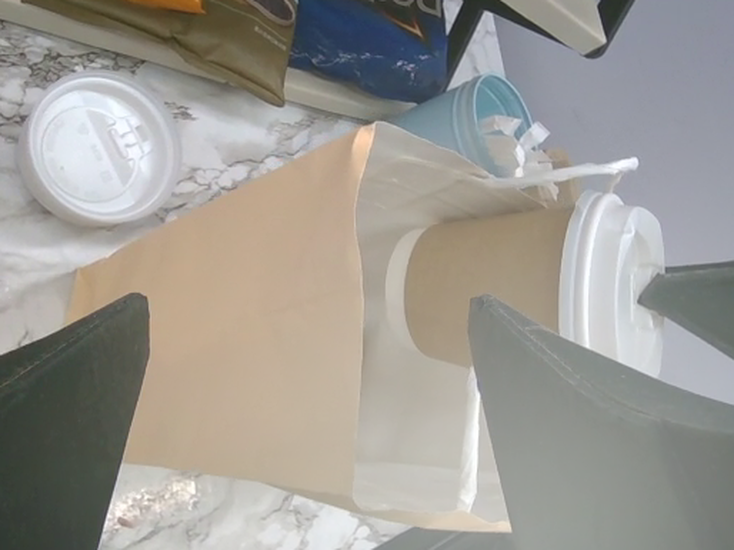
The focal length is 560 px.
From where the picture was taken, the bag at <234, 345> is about 21 cm away.
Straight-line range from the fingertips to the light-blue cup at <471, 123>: 34 cm.
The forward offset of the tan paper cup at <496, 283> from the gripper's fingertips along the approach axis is 5 cm.
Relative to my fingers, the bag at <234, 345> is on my left.
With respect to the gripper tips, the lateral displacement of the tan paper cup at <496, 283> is 7 cm right.
